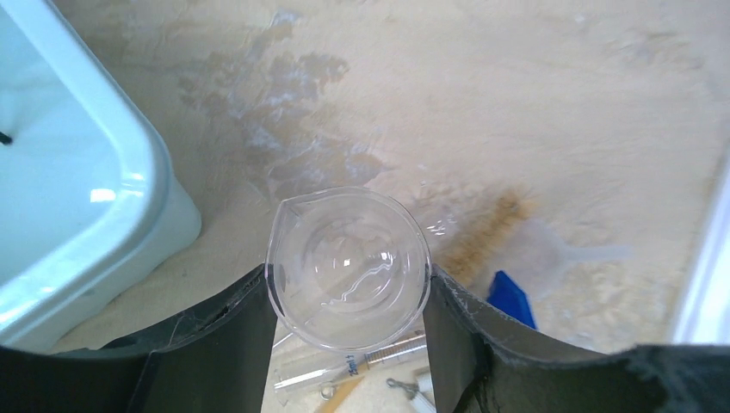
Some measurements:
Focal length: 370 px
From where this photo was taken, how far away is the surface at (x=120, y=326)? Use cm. 24.0 centimetres
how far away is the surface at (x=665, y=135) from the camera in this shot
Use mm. 322 millimetres
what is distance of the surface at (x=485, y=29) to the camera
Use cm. 31.4 centimetres
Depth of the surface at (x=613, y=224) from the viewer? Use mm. 301 millimetres
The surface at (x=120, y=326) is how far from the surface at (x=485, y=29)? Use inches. 14.0 inches
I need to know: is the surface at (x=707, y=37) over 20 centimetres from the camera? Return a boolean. true
